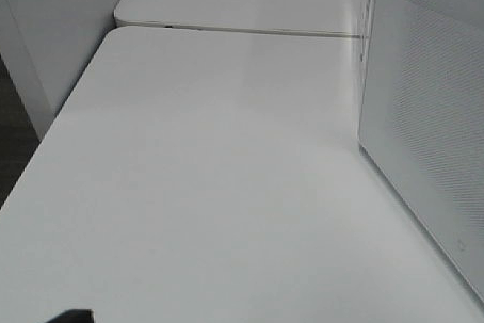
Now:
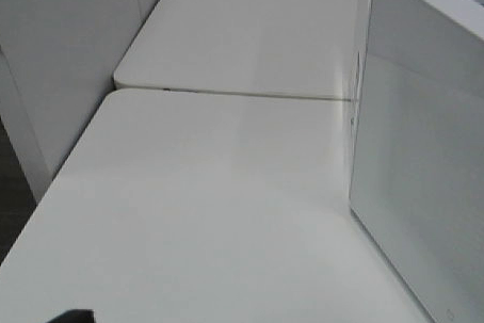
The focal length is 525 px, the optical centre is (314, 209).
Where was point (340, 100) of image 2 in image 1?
[349, 37]
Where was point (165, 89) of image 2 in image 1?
[168, 26]
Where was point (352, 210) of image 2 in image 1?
[362, 147]
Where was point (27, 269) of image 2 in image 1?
[33, 205]
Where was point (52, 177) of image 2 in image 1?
[54, 115]
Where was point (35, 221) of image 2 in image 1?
[40, 158]
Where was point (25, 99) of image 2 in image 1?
[23, 32]
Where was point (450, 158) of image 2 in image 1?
[465, 83]
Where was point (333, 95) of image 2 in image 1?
[341, 32]
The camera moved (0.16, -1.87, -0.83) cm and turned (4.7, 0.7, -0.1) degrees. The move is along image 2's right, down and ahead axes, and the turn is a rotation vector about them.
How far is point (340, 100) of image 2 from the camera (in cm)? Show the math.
Match in image 1: (349, 37)
Lens distortion: small
With the camera's turn undone = (349, 37) rotated by (-4.7, -0.7, 0.1) degrees = (342, 84)
Disparity in y = 84 − 100 = -16 px
Pixels from centre = 84 − 209 = -125 px
Depth = (focal length × move down − pixels from centre × move ahead) ÷ disparity = (525 × (-1.87) − (-125) × (-0.83)) ÷ (-16) = (-981.75 − 103.75) ÷ (-16) = -1085.5 ÷ (-16) = 67.8 cm
